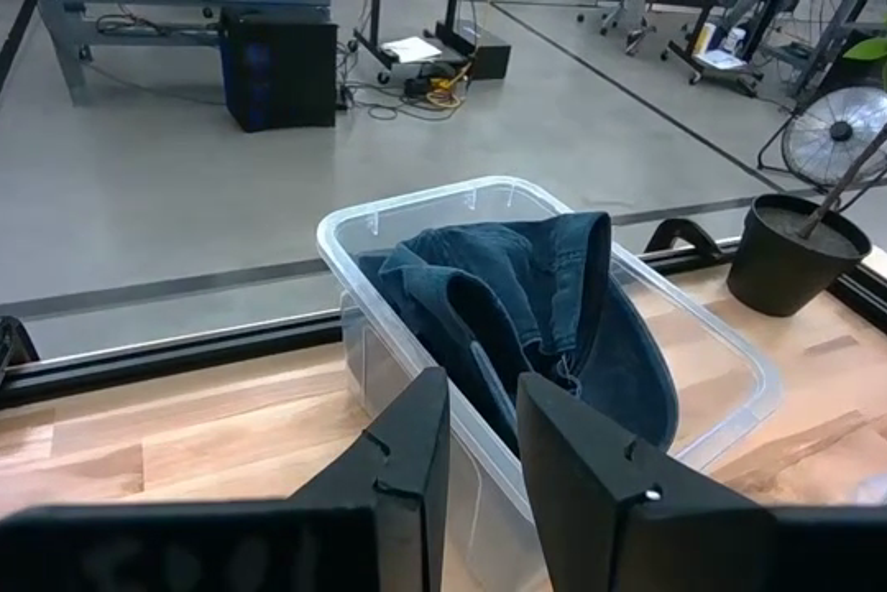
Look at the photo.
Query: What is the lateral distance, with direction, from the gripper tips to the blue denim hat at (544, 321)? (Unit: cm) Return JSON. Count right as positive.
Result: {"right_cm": 5.8}
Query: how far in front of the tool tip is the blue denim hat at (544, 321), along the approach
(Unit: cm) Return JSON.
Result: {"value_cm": 23.4}
